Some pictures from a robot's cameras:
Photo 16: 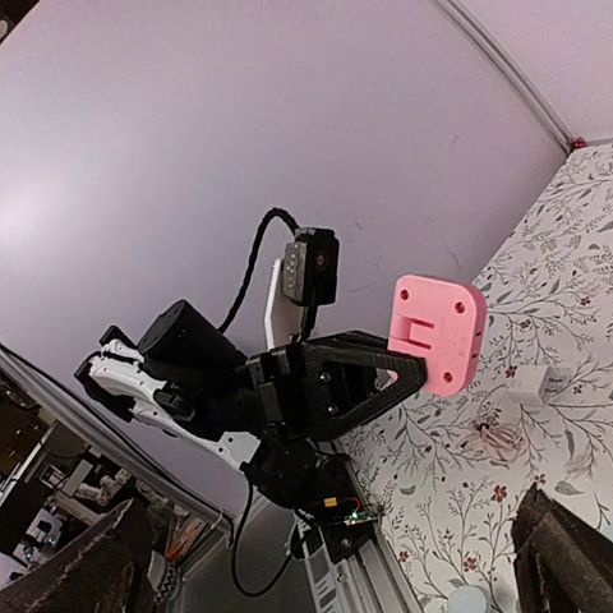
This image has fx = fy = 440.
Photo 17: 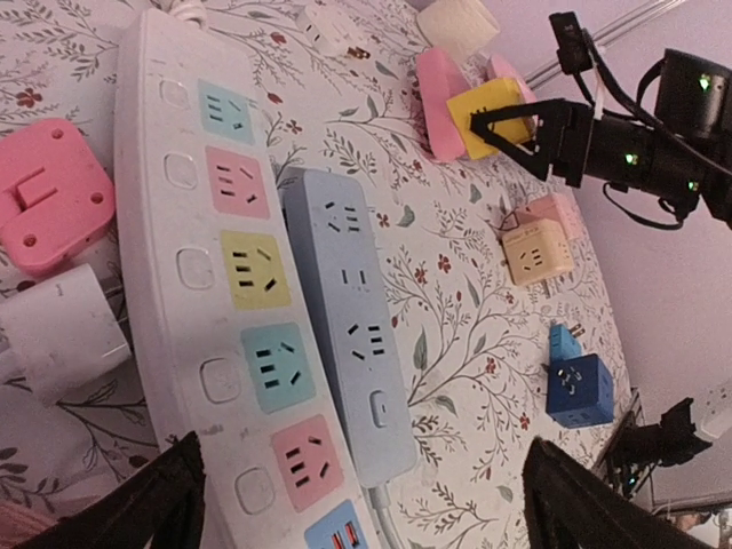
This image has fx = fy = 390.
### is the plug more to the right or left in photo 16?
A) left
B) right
B

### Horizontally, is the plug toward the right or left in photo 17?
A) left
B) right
A

